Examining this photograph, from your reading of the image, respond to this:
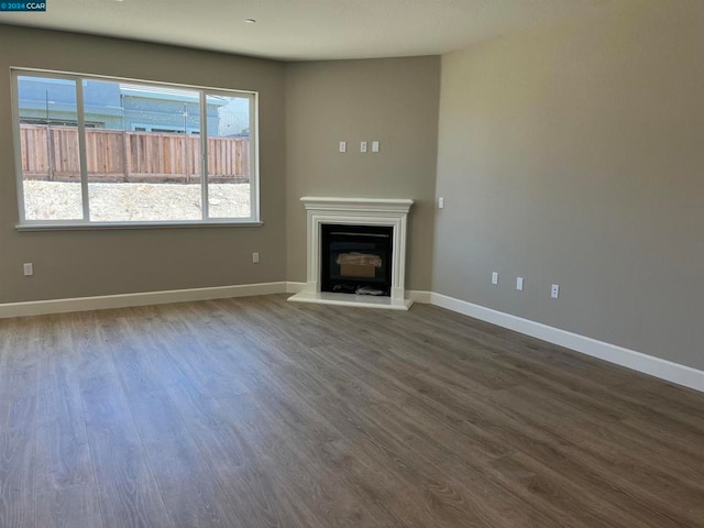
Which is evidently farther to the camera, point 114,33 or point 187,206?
point 187,206

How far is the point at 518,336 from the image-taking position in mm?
4348

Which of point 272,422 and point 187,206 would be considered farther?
point 187,206

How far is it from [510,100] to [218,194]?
3204mm

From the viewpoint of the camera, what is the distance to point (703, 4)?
3.04 meters

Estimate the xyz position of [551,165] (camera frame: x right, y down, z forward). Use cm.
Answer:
(167, -82, 409)

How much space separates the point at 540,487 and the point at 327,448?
98 centimetres

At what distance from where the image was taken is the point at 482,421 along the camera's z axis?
2725 millimetres

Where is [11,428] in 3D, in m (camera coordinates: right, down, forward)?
(-1.76, 0.85, 2.54)

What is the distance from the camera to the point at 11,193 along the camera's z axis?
4500 mm

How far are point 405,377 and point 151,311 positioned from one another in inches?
112

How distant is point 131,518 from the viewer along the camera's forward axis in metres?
1.87

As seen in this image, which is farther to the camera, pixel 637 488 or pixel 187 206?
pixel 187 206

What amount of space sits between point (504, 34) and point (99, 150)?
4.01m

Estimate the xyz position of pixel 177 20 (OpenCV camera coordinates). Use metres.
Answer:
(-1.46, -2.04, 4.11)

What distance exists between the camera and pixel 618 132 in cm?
358

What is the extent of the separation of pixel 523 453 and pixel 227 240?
4.03 m

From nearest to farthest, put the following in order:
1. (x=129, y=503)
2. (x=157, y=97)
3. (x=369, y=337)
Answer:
(x=129, y=503) < (x=369, y=337) < (x=157, y=97)

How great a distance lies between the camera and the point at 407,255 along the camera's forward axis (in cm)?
548

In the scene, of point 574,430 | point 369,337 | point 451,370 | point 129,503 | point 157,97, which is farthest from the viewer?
point 157,97

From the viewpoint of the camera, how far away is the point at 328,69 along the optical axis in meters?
5.44

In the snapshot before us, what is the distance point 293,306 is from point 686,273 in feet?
11.5

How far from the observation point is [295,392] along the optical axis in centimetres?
306
